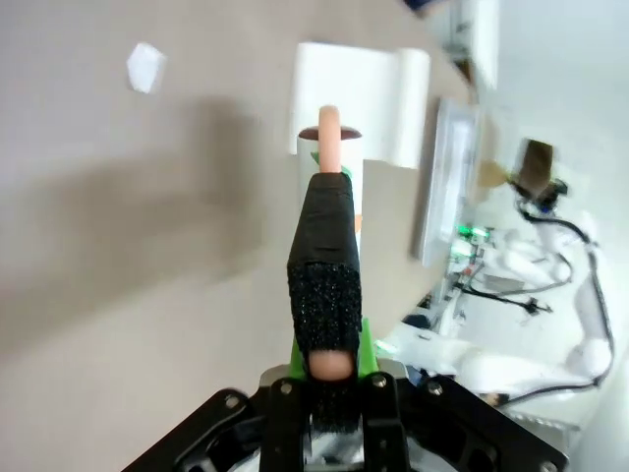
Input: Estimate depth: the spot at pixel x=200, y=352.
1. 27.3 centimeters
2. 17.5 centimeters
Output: 1
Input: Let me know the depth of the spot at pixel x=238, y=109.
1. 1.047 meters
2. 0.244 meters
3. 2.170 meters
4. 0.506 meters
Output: 2
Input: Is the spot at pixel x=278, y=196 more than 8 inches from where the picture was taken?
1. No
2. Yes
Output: 2
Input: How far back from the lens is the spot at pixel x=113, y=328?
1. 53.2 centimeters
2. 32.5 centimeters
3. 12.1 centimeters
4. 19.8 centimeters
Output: 4
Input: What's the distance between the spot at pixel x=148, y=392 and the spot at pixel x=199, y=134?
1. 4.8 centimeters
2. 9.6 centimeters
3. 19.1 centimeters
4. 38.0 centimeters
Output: 3
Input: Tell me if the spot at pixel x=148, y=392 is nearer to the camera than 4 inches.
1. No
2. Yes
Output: 1
